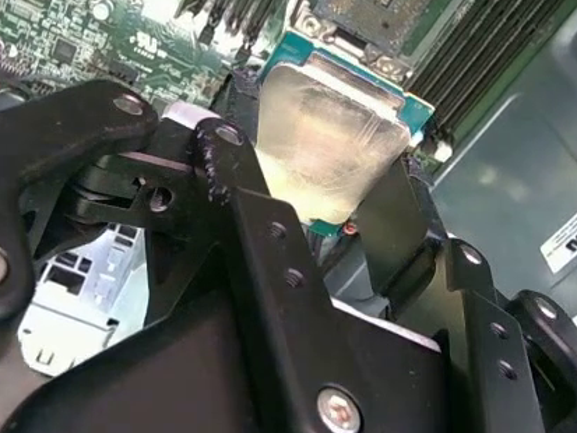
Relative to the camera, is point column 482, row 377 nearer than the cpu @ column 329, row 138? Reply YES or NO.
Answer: YES
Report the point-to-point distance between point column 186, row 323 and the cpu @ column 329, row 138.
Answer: about 0.083 m
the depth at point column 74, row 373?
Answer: about 0.061 m
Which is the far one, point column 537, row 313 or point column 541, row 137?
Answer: point column 541, row 137
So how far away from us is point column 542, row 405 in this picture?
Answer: about 0.105 m
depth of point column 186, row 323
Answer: about 0.073 m
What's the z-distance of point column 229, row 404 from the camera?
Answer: about 0.066 m
